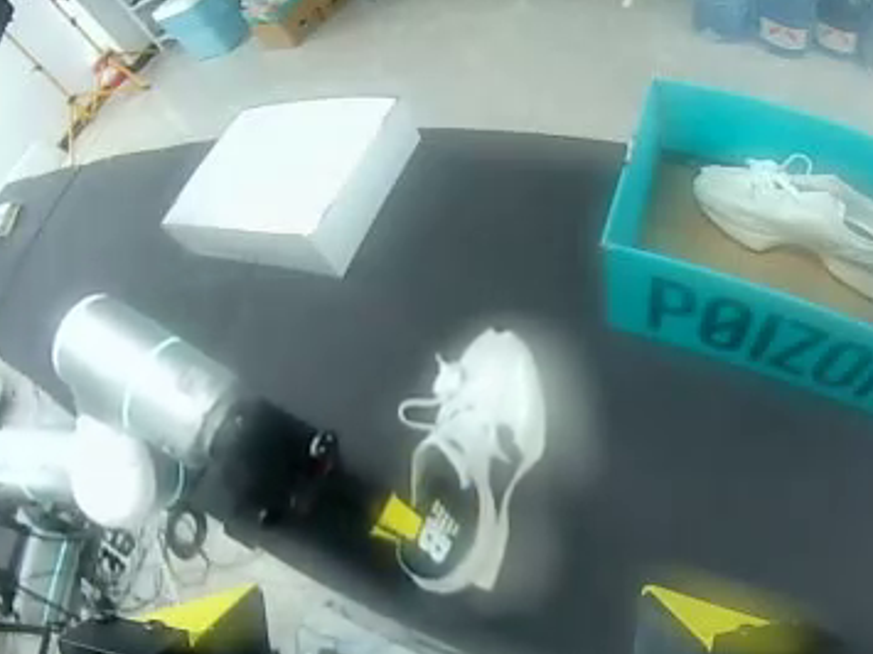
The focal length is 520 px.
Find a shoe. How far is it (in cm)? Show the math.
Pixel: (483, 424)
Edges: (411, 460), (537, 460)
Span in pixels = 537 − 411 = 126 px
Real span ≈ 13.5 cm
Distance from the camera = focal length × real span ÷ span in pixels = 520 × 13.5 ÷ 126 = 55.7 cm
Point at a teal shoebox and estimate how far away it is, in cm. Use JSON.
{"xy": [766, 313], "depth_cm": 41.9}
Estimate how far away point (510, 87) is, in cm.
183.6
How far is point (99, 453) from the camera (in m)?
0.406
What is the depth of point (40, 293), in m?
1.077
